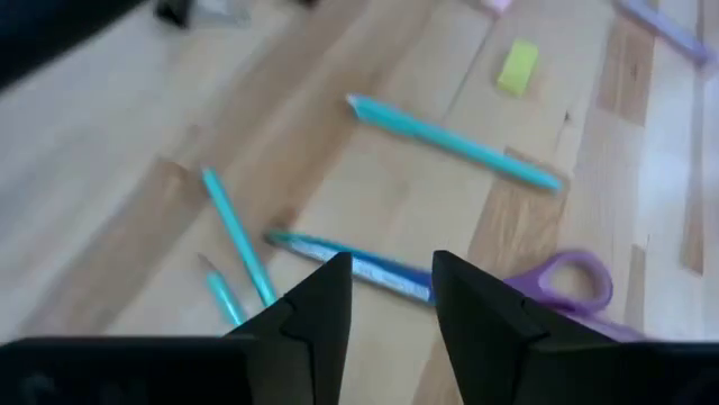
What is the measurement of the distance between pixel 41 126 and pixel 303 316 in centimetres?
21.3

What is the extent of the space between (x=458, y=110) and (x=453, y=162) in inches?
1.66

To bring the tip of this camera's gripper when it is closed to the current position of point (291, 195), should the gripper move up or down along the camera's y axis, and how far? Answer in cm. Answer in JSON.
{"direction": "up", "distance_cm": 2.5}

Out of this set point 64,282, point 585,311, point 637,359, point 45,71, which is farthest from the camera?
point 45,71

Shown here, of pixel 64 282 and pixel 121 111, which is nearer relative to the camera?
pixel 64 282

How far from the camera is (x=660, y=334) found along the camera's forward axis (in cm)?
19.3

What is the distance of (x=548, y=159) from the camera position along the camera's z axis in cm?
23.5

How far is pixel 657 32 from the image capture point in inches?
12.50

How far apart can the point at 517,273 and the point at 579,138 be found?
11.7 centimetres

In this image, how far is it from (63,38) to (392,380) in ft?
0.889

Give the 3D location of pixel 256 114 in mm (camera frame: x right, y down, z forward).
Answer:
(-63, -54, 216)

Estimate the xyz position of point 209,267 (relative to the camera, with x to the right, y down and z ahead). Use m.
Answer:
(-0.073, 0.029, 0.173)

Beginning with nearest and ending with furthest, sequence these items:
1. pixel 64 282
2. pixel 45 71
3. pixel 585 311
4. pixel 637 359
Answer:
1. pixel 637 359
2. pixel 64 282
3. pixel 585 311
4. pixel 45 71

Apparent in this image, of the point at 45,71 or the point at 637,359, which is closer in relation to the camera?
the point at 637,359

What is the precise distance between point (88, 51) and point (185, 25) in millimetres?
59

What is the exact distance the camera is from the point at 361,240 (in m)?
0.190

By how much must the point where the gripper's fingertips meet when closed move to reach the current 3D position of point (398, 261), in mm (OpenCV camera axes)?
(9, 10, 78)

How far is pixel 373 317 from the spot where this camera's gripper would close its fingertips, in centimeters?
7.3

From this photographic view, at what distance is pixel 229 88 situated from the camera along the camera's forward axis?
22.1 cm

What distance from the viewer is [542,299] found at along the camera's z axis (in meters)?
0.182

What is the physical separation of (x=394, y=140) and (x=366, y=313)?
4.13 inches

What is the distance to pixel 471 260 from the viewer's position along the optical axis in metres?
0.195

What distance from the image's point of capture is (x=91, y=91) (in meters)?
0.205

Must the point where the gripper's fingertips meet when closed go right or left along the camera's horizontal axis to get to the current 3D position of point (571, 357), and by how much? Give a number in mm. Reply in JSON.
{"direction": "right", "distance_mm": 18}

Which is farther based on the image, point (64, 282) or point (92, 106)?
point (92, 106)

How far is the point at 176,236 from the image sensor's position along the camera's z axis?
17.7 cm

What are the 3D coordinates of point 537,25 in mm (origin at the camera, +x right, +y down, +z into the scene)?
(144, -148, 296)
